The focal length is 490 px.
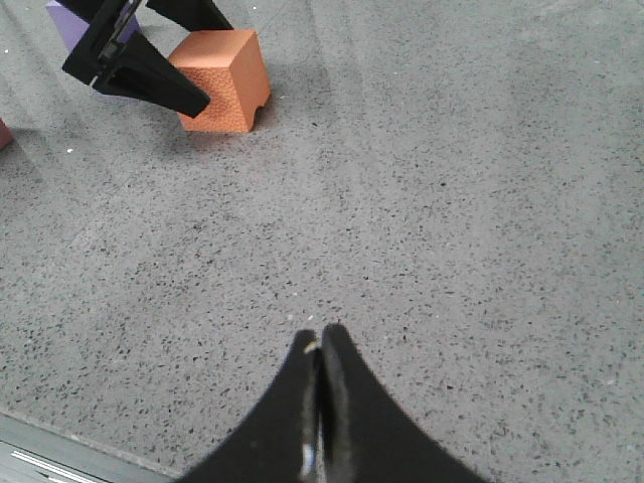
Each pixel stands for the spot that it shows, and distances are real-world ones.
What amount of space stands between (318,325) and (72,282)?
0.164 m

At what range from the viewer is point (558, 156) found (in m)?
0.309

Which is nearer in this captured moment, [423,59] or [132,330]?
[132,330]

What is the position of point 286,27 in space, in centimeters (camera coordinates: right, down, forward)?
(-4.3, -21.8, 53.1)

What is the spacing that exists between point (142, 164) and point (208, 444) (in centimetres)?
24.6

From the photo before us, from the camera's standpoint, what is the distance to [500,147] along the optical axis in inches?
12.83

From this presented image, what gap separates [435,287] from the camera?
25.6 cm

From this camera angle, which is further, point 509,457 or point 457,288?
point 457,288

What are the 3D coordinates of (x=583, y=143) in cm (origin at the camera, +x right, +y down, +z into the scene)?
(16.2, -5.5, 31.3)

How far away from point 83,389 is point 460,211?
0.737ft

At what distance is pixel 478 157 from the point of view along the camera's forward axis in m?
0.322

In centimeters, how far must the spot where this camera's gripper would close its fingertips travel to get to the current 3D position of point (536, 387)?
13.2

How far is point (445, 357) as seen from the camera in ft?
0.743

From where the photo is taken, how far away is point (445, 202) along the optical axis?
29.8 centimetres

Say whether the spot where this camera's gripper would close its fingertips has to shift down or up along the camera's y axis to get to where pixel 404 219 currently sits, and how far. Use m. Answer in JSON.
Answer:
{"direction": "up", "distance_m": 0.039}

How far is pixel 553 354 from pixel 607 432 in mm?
36

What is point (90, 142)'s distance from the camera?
43.4cm

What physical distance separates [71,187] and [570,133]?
1.193ft

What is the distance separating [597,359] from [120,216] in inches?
11.86

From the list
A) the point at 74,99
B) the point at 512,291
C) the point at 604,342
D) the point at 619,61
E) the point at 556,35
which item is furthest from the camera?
the point at 74,99

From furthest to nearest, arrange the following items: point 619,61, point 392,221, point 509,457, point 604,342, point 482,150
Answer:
point 619,61
point 482,150
point 392,221
point 604,342
point 509,457

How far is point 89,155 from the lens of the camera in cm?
41.8

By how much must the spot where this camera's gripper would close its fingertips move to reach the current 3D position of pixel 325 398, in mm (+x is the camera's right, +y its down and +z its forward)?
(-1, -1, -26)

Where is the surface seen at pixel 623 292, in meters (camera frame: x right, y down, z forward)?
(0.140, 0.029, 0.234)

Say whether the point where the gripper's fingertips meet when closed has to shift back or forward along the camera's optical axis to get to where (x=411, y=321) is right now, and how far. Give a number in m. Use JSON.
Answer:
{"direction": "forward", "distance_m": 0.126}

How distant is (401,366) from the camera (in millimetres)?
227

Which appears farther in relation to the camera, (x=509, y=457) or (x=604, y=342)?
(x=604, y=342)
